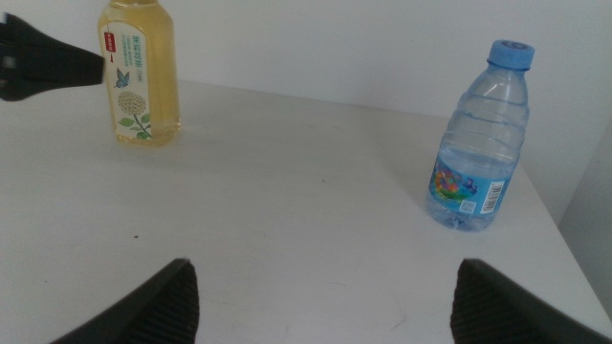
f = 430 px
The alignment correction needed for the tea bottle located at (141, 71) in the gripper frame is 0.166 meters to the left and 0.018 meters up.
The forward distance from the fingertips along the approach axis to the tea bottle located at (141, 71) is 0.323 meters.
